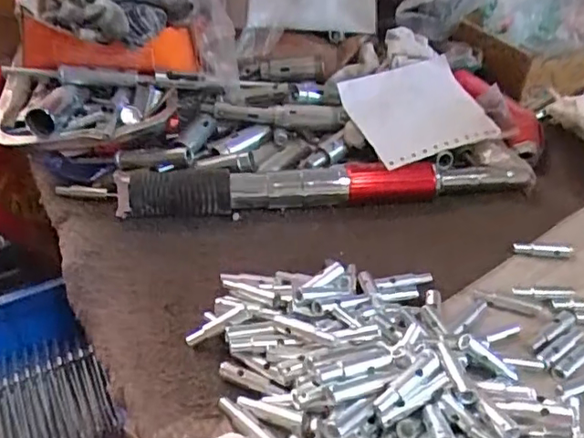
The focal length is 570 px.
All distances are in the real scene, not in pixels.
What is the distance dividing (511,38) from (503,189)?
211mm

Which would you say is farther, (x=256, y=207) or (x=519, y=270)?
(x=256, y=207)

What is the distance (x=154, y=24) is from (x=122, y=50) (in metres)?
0.042

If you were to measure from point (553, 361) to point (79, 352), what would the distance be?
1.772 feet

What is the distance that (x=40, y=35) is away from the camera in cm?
58.2

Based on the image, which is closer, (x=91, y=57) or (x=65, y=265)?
(x=65, y=265)

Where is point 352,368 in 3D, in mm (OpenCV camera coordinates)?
(37, 92, 349)

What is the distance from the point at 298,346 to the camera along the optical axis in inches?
15.14

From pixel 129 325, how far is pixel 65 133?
0.763 ft

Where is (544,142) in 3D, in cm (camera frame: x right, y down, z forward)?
(27.2, -8.2, 61.3)

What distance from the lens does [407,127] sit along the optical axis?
63.3 cm

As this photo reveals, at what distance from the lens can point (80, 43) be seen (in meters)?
0.575

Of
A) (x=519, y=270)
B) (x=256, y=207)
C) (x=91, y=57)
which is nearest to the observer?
(x=519, y=270)

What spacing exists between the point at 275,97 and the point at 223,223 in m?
0.174

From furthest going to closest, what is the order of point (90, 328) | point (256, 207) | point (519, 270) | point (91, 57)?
point (91, 57)
point (256, 207)
point (519, 270)
point (90, 328)

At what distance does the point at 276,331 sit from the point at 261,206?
16.5cm

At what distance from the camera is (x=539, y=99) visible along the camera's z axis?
2.146ft

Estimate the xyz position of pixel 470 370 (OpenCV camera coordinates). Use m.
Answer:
(0.123, 0.105, 0.391)

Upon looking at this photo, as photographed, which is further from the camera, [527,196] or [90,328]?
[527,196]

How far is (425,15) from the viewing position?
650 millimetres

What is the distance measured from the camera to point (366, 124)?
62.1 centimetres

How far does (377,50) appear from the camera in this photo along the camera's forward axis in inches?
27.40

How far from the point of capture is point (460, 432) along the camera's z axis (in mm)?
338
